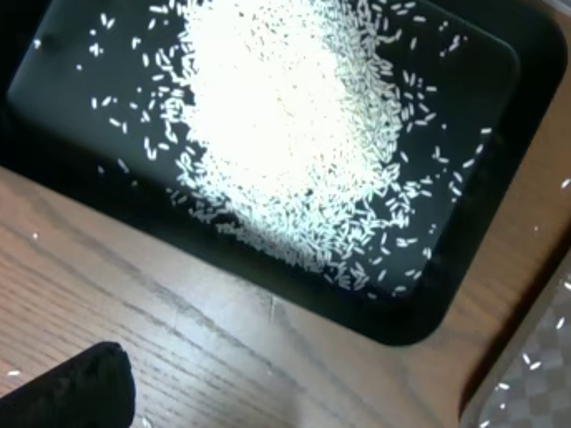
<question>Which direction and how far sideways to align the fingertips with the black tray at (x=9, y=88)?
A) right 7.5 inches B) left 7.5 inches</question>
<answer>B)</answer>
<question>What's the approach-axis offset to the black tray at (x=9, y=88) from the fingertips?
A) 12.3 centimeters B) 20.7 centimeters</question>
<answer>B)</answer>
